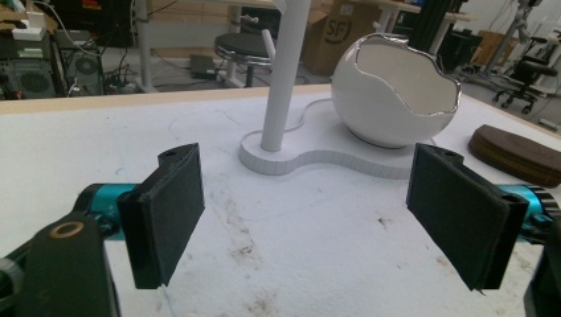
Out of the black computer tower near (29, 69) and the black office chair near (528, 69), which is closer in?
the black computer tower
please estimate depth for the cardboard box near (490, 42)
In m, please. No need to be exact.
approx. 3.62m
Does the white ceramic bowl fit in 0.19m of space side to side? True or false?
true
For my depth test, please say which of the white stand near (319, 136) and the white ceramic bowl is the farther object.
the white stand
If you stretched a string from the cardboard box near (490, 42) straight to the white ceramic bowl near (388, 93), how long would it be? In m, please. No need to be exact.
approx. 4.46m
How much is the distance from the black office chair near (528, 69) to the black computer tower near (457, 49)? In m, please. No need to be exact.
approx. 0.79m
